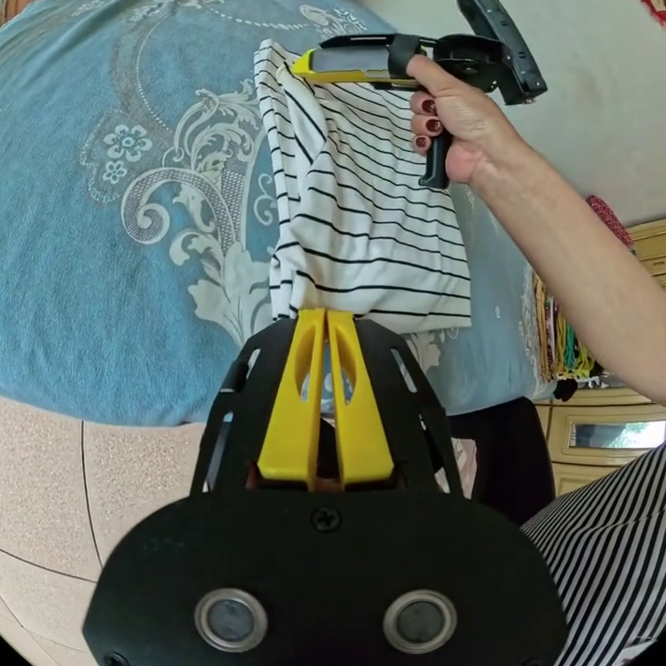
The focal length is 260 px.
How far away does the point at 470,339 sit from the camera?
21.94 inches

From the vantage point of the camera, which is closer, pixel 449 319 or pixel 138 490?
pixel 449 319

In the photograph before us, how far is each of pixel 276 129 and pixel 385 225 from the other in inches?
7.93

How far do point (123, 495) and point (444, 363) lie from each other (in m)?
1.23

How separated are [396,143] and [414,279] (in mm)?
324

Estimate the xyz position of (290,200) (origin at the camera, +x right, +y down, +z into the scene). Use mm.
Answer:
(-49, -154, 279)

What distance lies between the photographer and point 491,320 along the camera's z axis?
0.64 m

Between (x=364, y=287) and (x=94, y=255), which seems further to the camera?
(x=364, y=287)

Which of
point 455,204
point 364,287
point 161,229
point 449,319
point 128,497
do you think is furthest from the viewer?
point 128,497

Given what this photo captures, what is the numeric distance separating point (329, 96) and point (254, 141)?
200mm

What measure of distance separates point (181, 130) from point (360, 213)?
257 mm

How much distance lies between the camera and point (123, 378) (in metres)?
0.19

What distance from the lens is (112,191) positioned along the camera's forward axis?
0.614ft

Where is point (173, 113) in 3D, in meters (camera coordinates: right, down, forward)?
(-0.202, -0.278, 0.221)

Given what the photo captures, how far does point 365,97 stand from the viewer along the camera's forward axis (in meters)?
0.41

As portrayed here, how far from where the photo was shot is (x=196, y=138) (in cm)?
24.1

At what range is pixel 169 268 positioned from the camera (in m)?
0.23

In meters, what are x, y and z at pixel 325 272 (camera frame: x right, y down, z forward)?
(-0.008, -0.065, 0.279)

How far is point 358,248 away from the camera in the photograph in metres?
0.30

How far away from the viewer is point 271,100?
27.8cm

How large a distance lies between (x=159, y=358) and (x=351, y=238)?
249mm

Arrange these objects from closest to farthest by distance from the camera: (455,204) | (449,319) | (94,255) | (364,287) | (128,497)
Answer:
(94,255) → (364,287) → (449,319) → (455,204) → (128,497)

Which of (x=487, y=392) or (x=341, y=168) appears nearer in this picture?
(x=341, y=168)
